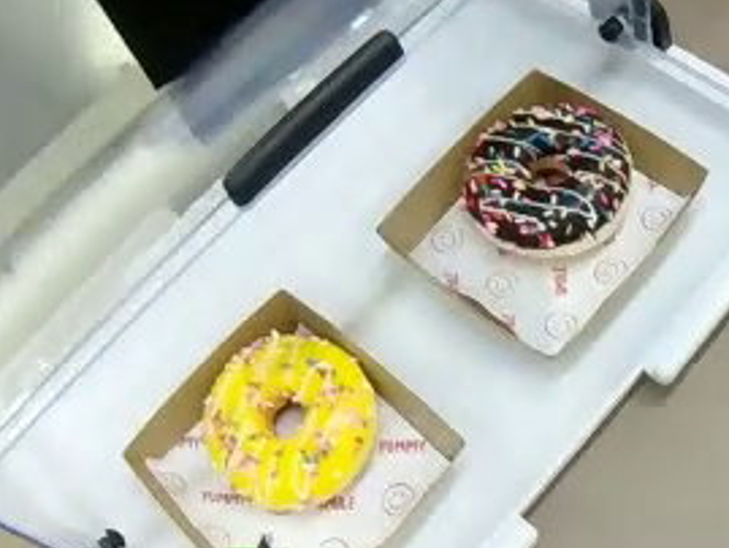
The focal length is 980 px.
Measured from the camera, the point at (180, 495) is 52.5 cm away.
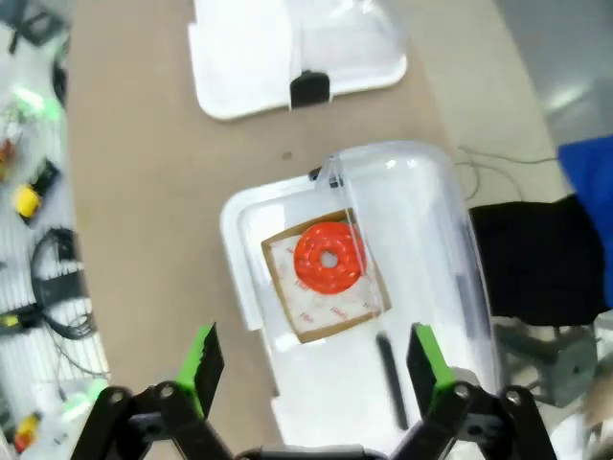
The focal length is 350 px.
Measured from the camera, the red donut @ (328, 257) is 44.1 cm away.
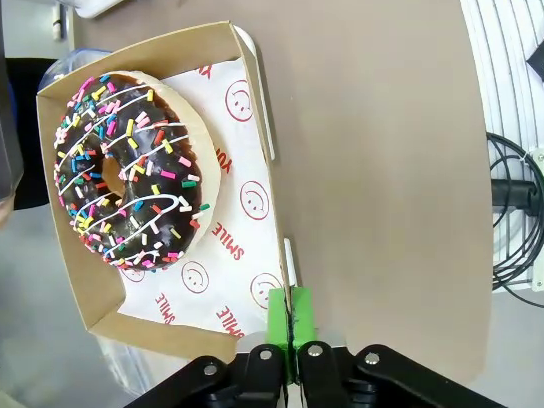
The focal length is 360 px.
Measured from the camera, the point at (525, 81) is 44.0 cm away.
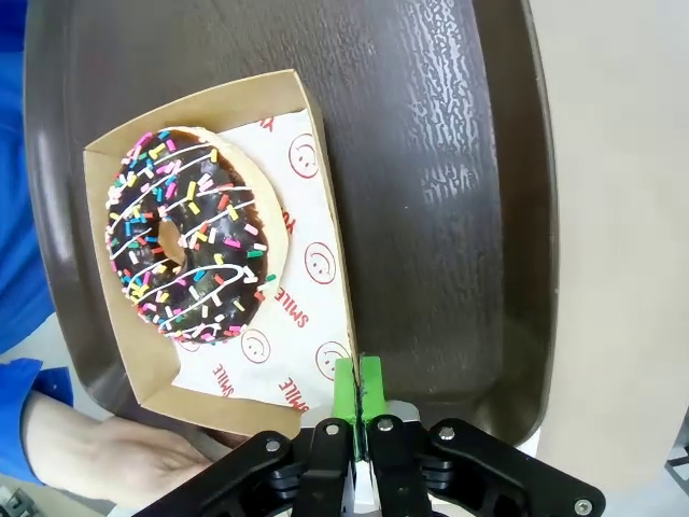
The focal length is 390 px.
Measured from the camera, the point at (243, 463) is 9.2 cm away.
